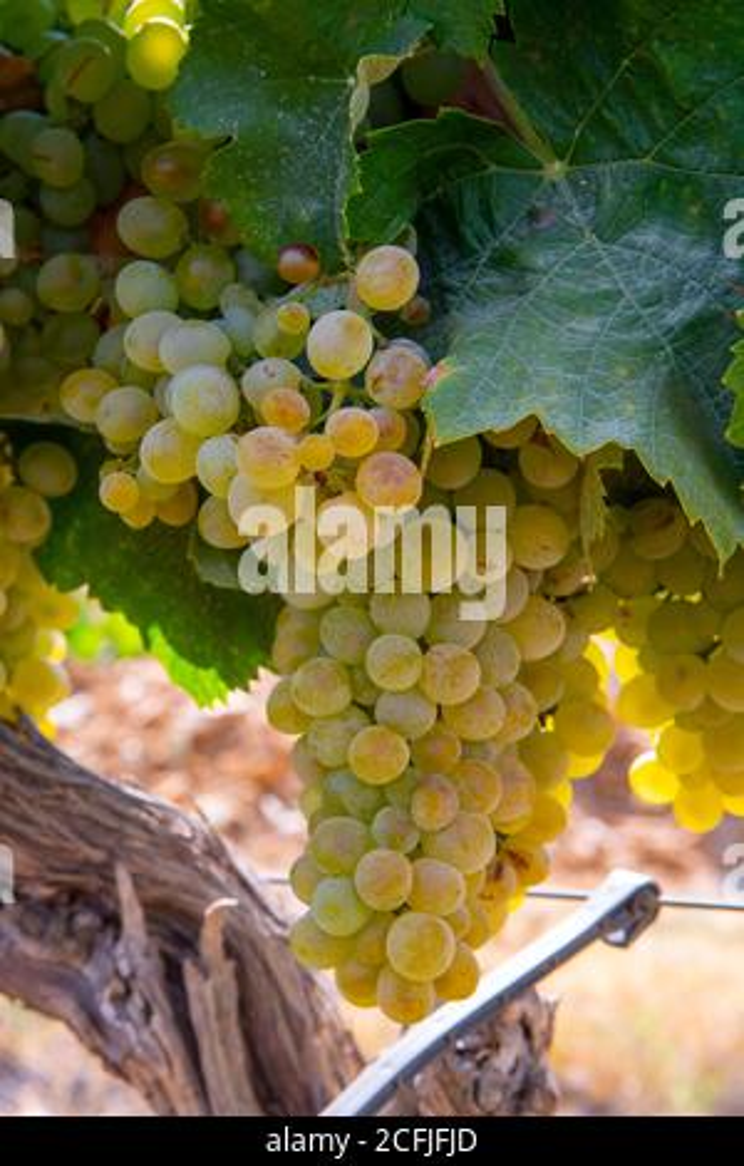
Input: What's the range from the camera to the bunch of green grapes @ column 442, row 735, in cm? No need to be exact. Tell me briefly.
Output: Estimated at 66 cm.
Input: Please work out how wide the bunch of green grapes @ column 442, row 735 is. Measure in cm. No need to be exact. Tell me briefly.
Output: Somewhere near 8 cm.
